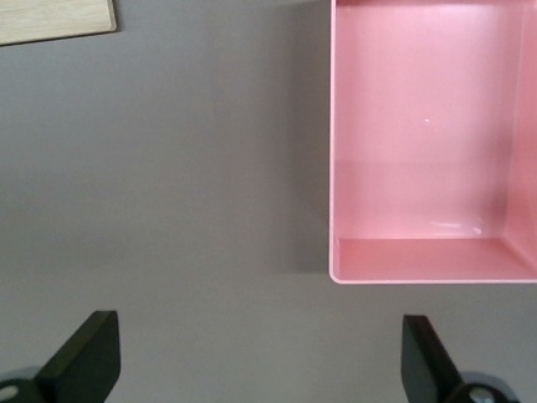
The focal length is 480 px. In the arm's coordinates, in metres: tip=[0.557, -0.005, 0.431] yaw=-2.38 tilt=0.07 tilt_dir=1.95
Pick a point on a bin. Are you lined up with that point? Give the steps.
Bin: pixel (455, 265)
Where the gripper would land: (293, 133)
Offset right in the picture: about 0.184 m
Offset up in the picture: about -0.143 m
Picture right, in the arm's axes = (cos(yaw), sin(yaw)) = (cos(-2.38), sin(-2.38)) = (-0.724, -0.690)
Picture up, in the arm's axes = (-sin(yaw), cos(yaw)) = (0.690, -0.724)
Move = offset right * picture right + offset up * picture up = 0.184 * (-0.724, -0.690) + (-0.143) * (0.690, -0.724) = (-0.232, -0.023) m
Goal = tip + move = (0.557, -0.005) + (-0.232, -0.023) = (0.325, -0.028) m
Length of the move = sqrt((-0.232)^2 + (-0.023)^2) = 0.233 m
Lined up (within 0.02 m)? 0.233 >= 0.02, so no
